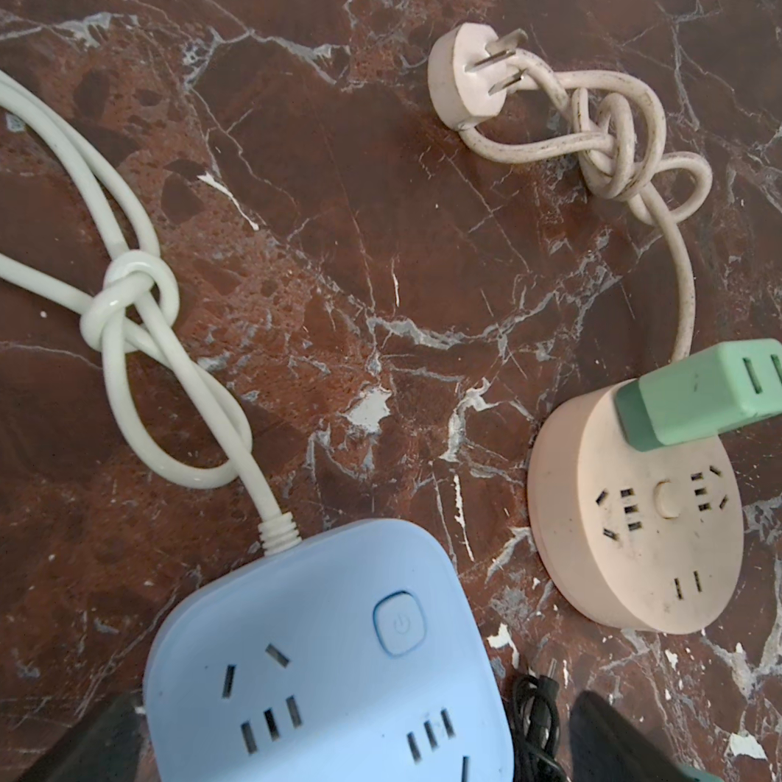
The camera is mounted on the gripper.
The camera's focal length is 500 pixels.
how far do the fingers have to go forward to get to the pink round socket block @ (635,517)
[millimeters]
103 mm

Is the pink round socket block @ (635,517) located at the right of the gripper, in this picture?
yes

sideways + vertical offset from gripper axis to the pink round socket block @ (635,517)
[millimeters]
right 115 mm, down 28 mm

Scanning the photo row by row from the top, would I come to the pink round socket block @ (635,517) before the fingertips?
yes

